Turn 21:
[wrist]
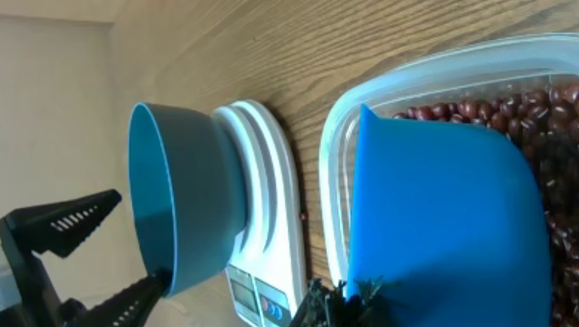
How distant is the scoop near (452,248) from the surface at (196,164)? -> Around 28.5 cm.
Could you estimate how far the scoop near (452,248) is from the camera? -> Around 10.8 cm.
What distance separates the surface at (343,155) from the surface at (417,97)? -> Around 5.6 cm.
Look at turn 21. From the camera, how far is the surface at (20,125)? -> Around 110.8 cm.
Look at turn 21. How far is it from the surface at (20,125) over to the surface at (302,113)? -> Around 92.3 cm.
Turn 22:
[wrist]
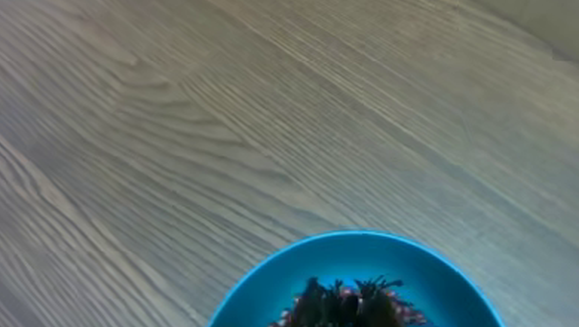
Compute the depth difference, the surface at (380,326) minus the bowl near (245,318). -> Around -21.3 cm.
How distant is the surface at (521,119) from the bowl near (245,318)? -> Around 28.0 cm.
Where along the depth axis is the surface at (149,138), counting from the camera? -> Around 42.3 cm.
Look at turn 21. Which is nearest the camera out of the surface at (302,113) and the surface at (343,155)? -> The surface at (343,155).
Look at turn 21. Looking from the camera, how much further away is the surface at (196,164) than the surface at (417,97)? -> Around 19.2 cm.
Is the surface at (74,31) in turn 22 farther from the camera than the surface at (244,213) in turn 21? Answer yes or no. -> Yes.
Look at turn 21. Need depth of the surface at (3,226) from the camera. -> Around 41.3 cm.
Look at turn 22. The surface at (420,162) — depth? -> Around 38.9 cm.
